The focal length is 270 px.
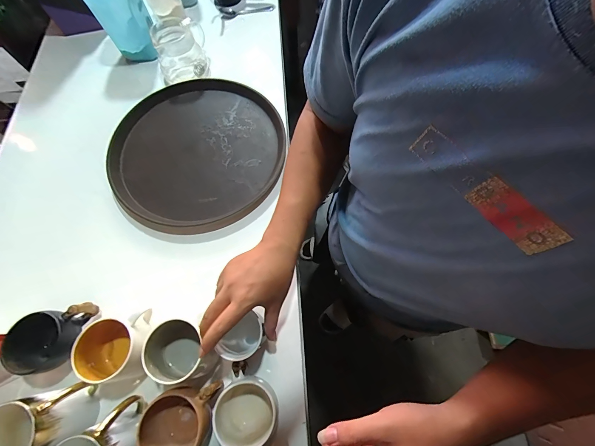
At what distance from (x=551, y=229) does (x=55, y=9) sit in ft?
3.180

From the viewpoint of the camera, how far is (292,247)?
0.346 meters

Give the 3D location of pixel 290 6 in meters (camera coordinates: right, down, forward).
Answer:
(-0.027, -0.875, 1.084)

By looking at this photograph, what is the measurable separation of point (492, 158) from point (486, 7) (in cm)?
7.8

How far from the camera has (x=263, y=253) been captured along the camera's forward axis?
0.343 m

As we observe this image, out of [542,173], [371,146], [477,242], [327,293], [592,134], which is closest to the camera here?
[592,134]

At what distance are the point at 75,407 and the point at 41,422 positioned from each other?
0.043 metres

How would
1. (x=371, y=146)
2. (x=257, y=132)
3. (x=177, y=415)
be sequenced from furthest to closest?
(x=257, y=132) → (x=177, y=415) → (x=371, y=146)

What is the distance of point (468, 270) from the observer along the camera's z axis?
0.721 feet

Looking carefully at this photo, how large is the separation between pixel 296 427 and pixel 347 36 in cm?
47.4

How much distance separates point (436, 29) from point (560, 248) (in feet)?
0.482

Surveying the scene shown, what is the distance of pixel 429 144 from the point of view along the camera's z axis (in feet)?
0.625

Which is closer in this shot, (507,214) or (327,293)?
(507,214)

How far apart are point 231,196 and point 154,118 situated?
0.786 ft

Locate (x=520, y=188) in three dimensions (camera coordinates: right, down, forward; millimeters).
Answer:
(131, -20, 157)

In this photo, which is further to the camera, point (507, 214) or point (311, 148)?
point (311, 148)

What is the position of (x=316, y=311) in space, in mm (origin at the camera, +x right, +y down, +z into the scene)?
(93, 426, 1295)

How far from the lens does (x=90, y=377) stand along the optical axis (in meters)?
0.340

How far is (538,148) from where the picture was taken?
5.52 inches

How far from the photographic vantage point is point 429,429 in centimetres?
24.4

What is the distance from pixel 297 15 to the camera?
3.694ft

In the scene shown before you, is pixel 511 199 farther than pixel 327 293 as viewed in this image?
No

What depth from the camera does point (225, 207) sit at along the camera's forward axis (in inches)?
19.86
